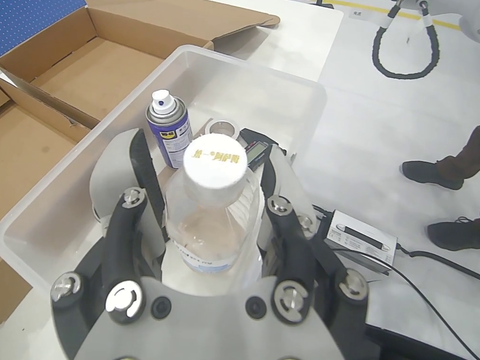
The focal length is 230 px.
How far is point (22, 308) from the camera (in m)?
0.222
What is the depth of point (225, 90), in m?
0.337
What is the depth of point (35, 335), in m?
0.209
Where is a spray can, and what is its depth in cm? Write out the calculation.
Location: (167, 114)
Opposite edges: (153, 134), (189, 122)
Size in the image = sqrt((189 - 153)^2 + (134 - 122)^2) = 38 px
True size: about 4.0 cm
Distance = focal length * true size / size in the image = 230 * 4.0 / 38 = 24.2 cm
